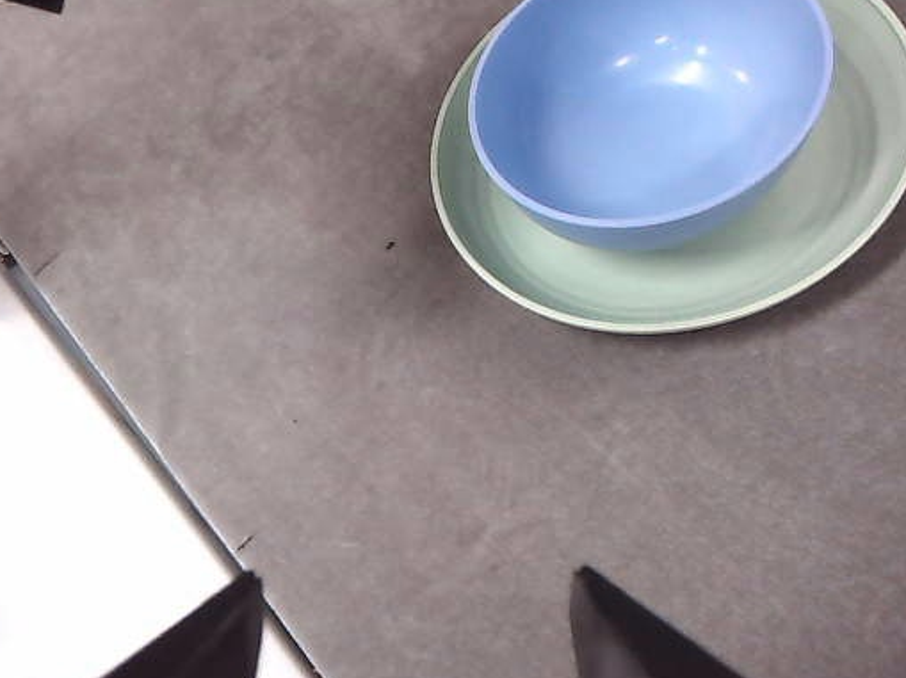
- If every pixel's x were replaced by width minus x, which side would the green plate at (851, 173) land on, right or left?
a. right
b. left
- b
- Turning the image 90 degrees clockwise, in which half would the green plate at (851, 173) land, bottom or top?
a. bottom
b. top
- a
